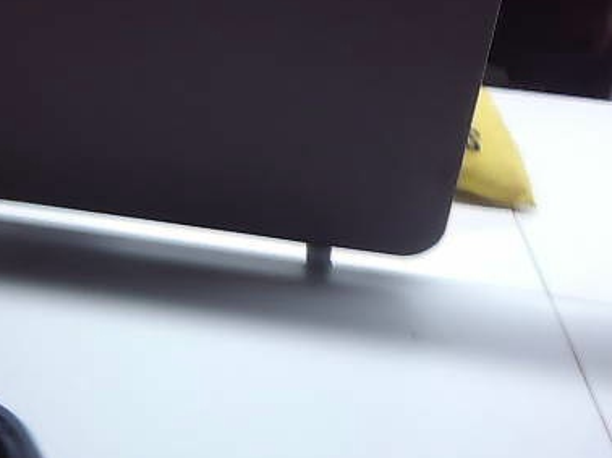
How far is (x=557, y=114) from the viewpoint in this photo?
1.23m

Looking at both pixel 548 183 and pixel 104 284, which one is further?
pixel 548 183

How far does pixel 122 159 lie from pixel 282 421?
0.922ft

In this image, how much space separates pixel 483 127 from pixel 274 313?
398 millimetres

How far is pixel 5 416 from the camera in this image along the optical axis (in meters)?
0.21

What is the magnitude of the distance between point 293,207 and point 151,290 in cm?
14.0

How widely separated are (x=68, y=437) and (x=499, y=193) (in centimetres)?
56.1

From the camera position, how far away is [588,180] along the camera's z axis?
37.63 inches

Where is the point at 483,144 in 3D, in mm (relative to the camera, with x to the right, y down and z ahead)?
(194, -93, 840)

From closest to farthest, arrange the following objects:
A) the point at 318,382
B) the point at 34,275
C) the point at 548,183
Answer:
the point at 318,382, the point at 34,275, the point at 548,183

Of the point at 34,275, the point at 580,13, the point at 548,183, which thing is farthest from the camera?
the point at 580,13

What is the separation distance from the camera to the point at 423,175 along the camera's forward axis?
0.61 m

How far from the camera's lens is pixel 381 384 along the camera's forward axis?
0.52 metres

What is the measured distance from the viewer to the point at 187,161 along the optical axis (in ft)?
2.04

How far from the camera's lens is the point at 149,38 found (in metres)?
0.58

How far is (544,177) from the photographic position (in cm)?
95.1

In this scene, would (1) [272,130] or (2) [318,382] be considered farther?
(1) [272,130]

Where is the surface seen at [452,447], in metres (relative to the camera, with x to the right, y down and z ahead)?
(0.091, 0.137, 0.471)

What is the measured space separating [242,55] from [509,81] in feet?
8.95

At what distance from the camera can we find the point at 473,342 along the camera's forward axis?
58.6cm

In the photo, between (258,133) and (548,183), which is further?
(548,183)

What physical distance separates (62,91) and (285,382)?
30.7 cm

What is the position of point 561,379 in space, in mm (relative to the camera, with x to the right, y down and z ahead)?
(184, 109, 555)
